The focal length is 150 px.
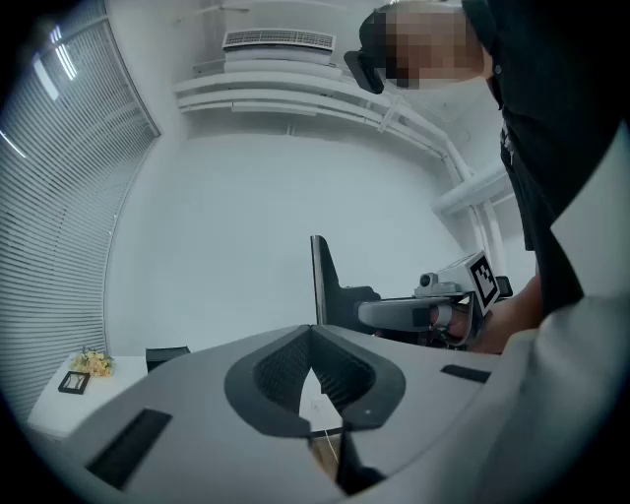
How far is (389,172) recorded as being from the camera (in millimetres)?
1448

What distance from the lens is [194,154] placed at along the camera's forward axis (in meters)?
1.042

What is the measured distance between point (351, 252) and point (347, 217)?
299mm

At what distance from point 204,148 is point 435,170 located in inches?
120.44

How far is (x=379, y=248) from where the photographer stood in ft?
3.854

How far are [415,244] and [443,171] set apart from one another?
5.972 ft

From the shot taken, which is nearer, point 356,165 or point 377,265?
point 377,265

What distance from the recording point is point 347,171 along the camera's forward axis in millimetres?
1309

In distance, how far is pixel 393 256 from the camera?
1188mm

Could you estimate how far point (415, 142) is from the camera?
53.69 inches

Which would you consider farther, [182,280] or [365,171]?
[365,171]

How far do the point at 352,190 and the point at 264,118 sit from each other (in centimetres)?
132.1

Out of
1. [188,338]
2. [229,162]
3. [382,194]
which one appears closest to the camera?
[188,338]

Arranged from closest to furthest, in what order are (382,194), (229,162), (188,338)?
(188,338), (229,162), (382,194)

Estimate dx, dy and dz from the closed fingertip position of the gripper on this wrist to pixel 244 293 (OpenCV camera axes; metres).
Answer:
(-0.456, 0.218, 0.778)

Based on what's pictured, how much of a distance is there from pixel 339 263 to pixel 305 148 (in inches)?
45.41

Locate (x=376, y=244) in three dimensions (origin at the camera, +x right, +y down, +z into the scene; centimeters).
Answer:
(51.8, -6.0, 117.7)

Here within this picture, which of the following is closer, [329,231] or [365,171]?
[329,231]

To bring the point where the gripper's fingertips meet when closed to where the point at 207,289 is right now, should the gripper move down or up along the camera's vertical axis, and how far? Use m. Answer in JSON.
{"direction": "down", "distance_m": 0.198}

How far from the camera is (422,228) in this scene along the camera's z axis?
4.452 ft

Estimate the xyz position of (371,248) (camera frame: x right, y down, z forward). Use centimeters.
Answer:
(46.7, -2.7, 115.8)

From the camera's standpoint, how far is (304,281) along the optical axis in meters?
0.989

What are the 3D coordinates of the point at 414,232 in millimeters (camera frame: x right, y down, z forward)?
(1009, -191, 1315)

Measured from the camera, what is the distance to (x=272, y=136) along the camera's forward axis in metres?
1.246

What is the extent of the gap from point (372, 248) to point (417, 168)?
1.528 m

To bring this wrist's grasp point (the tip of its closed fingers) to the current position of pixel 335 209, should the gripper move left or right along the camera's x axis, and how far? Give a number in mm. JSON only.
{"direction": "right", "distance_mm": 164}

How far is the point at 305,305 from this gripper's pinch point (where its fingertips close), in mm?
896
